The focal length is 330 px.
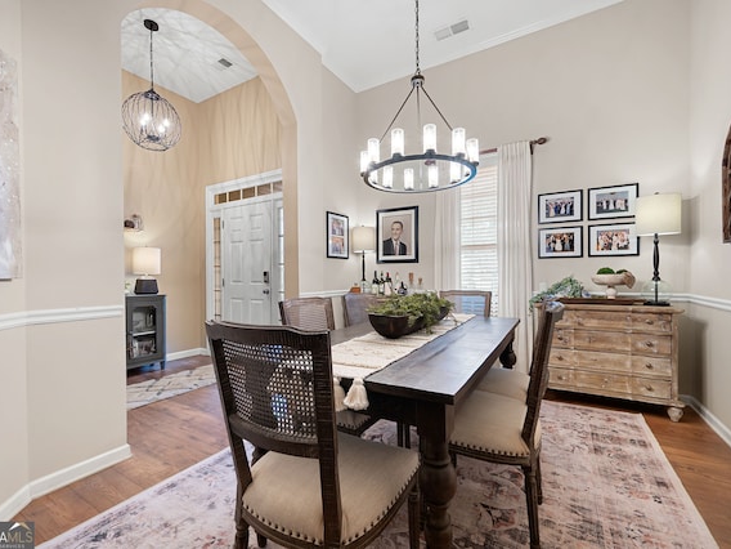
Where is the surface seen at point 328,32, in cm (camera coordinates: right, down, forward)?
(-40, -262, 361)

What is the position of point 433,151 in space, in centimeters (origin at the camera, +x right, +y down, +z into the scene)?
(44, -79, 214)

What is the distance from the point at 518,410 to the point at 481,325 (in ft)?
2.59

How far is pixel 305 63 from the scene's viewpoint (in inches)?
143

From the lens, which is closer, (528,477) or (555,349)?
(528,477)

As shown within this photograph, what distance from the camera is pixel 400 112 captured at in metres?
4.35

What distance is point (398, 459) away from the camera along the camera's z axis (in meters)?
1.17

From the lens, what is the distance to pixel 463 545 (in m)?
1.39

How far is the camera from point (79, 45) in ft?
6.28

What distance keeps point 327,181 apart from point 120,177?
2.27 metres

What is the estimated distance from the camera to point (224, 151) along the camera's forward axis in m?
4.76

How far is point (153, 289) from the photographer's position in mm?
4070

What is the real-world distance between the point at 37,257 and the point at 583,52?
4.71 meters

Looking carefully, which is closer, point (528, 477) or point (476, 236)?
point (528, 477)

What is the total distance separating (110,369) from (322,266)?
2196mm

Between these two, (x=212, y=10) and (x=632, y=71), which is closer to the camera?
(x=212, y=10)

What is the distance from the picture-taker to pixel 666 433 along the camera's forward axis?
2400 millimetres

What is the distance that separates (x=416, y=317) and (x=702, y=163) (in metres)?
2.83

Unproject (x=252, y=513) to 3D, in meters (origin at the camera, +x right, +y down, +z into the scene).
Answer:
(-0.34, 0.73, 1.01)

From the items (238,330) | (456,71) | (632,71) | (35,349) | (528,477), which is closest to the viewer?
(238,330)

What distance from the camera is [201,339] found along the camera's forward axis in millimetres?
4875

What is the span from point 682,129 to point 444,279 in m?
2.50

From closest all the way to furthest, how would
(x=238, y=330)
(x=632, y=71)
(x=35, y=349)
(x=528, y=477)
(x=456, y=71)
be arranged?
(x=238, y=330) → (x=528, y=477) → (x=35, y=349) → (x=632, y=71) → (x=456, y=71)
